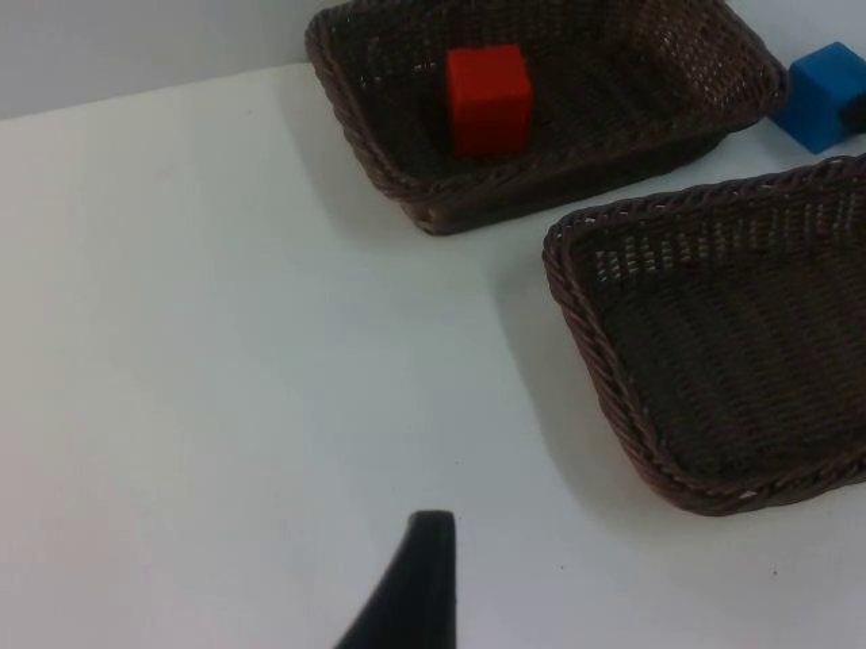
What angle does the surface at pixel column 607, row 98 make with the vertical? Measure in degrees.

approx. 89 deg

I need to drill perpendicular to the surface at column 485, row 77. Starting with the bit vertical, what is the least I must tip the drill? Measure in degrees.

approx. 2 deg

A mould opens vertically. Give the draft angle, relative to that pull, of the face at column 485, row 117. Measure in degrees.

approx. 1 deg

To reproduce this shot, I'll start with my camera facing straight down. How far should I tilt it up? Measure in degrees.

approx. 35 deg

